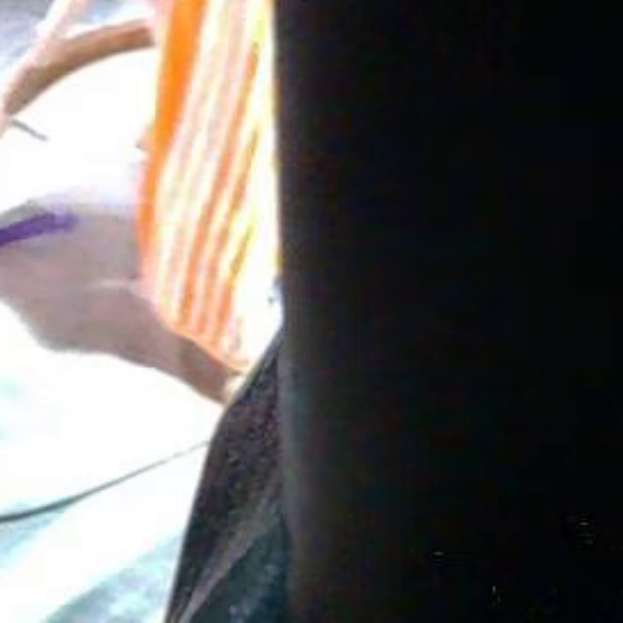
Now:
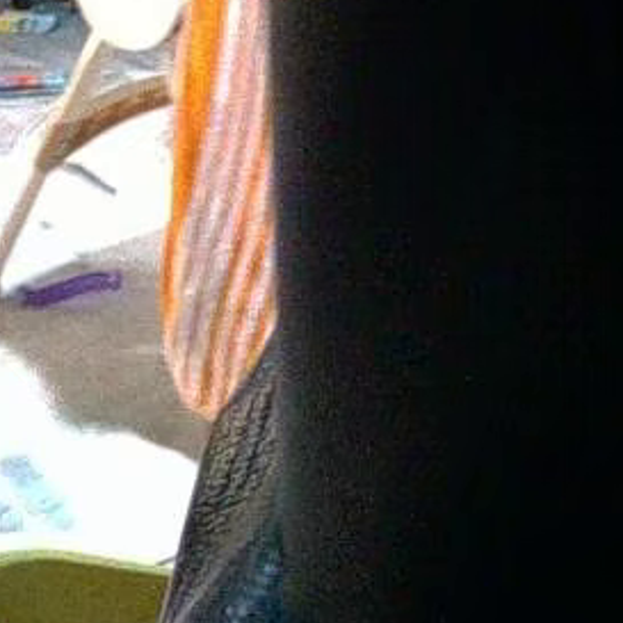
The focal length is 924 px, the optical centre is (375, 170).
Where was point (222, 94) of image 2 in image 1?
[208, 40]
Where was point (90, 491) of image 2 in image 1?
[80, 406]
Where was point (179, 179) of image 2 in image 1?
[161, 119]
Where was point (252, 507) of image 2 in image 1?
on the gripper
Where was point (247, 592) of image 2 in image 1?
on the gripper
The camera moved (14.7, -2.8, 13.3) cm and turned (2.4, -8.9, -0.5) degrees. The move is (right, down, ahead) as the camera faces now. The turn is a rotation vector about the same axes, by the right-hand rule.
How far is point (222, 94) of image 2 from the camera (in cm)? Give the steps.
Match in image 1: (208, 40)
Lens distortion: small
Corrected for the turn = (208, 40) rotated by (-2.4, 8.9, 0.5) degrees = (355, 80)
Disparity in x = 355 - 222 = 133 px
Pixels from centre = 355 - 375 = -20 px
Depth = (focal length × move right - pixels from centre × move ahead) / disparity = (924 × 14.7 - (-20) × 13.3) / 133 = (13582.8 - (-266)) / 133 = 13848.8 / 133 = 104.1 cm
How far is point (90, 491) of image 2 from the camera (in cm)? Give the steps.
Match in image 1: (80, 406)
Lens distortion: small
Corrected for the turn = (80, 406) rotated by (-2.4, 8.9, 0.5) degrees = (227, 436)
Disparity in x = 227 - 90 = 137 px
Pixels from centre = 227 - 375 = -148 px
Depth = (focal length × move right - pixels from centre × move ahead) / disparity = (924 × 14.7 - (-148) × 13.3) / 137 = (13582.8 - (-1968.4)) / 137 = 15551.2 / 137 = 113.5 cm
